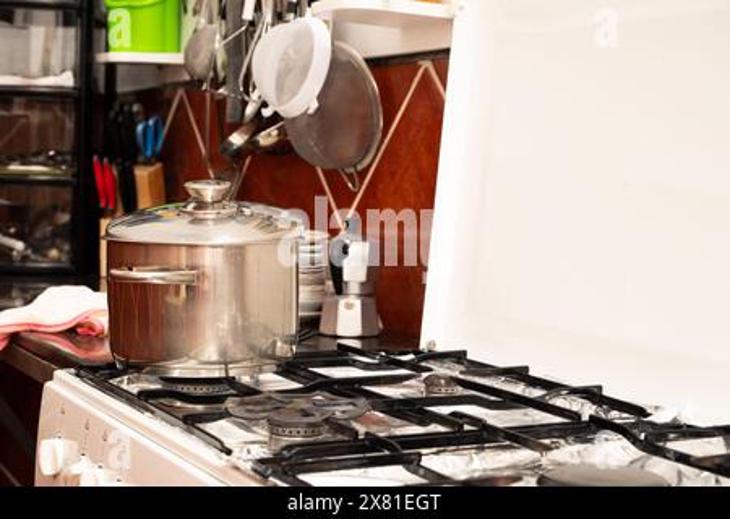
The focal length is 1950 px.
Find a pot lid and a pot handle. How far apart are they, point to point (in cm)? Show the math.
Pot lid: at (205, 221), depth ≈ 250.9 cm
Pot handle: at (154, 276), depth ≈ 244.8 cm
Offset across the image ≈ 9.1 cm
Depth offset = 250.9 − 244.8 = 6.1 cm
Total distance = √(offset across the image² + depth offset²) = √(9.1² + 6.1²) = 11.0 cm
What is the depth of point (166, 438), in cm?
217.7
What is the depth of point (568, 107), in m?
2.61
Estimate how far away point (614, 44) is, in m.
2.52
